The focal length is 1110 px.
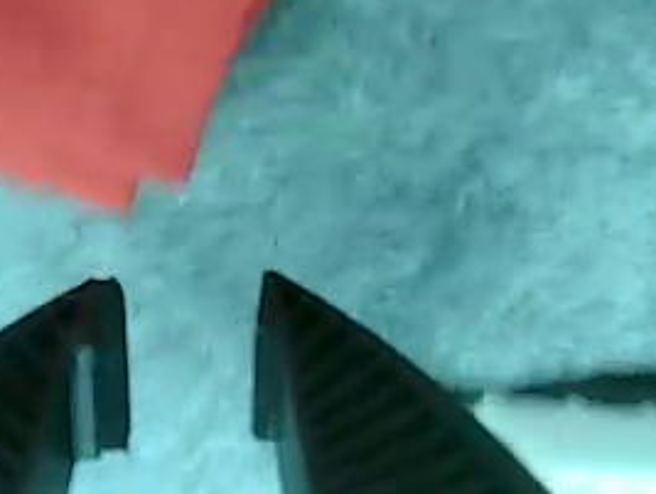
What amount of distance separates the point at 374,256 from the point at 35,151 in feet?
0.19

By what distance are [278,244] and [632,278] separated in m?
0.06

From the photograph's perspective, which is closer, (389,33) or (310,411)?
(310,411)

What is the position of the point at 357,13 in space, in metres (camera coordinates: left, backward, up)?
(-0.004, -0.153, 0.032)

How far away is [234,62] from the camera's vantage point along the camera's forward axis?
0.15 meters

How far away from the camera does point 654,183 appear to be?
18.5 cm

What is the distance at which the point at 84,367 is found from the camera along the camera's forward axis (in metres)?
0.12

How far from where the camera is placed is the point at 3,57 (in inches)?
5.58

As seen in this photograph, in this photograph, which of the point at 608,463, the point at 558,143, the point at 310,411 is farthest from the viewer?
the point at 608,463

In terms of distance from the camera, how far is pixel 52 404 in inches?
4.28

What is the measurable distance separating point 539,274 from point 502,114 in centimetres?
3.5

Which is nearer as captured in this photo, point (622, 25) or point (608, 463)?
point (622, 25)

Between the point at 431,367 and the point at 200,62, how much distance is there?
77 mm

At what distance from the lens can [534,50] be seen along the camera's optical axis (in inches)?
6.44

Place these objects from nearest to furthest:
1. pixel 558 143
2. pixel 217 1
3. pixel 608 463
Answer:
pixel 217 1 → pixel 558 143 → pixel 608 463

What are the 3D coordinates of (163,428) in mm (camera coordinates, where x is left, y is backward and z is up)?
(29, -196, -32)

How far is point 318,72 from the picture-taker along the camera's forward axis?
15.8cm

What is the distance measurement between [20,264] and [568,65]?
88 millimetres

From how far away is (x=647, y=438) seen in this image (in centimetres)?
21.2

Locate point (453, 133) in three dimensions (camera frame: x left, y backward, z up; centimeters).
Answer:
(-1.9, -17.0, 1.7)

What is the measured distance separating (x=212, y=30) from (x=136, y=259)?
43 millimetres

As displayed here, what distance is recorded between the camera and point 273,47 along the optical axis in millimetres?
154
